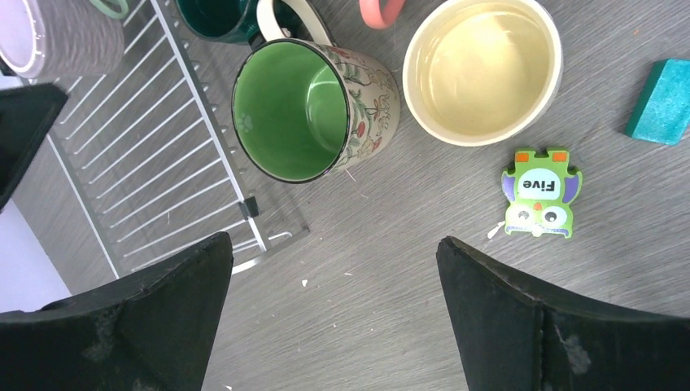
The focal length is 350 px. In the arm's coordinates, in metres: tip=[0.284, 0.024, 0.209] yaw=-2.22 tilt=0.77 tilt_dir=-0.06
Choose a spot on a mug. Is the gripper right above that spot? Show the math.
Mug: pixel (482, 68)
Where the gripper would land: (440, 170)
Gap right in the picture ≈ 0.029 m
Gap up in the picture ≈ 0.086 m
Picture right, in the arm's axes = (cos(yaw), sin(yaw)) = (cos(-2.22), sin(-2.22)) = (-0.605, -0.797)
Picture up, in the arm's axes = (-sin(yaw), cos(yaw)) = (0.797, -0.605)
Move = gap right × picture right + gap up × picture up = 0.029 × (-0.605, -0.797) + 0.086 × (0.797, -0.605) = (0.051, -0.075) m
Target = tip + move = (0.284, 0.024) + (0.051, -0.075) = (0.335, -0.051) m
Length of the move = √(0.051² + (-0.075)²) = 0.091 m
Lined up (within 0.02 m)? 0.091 ≥ 0.02, so no
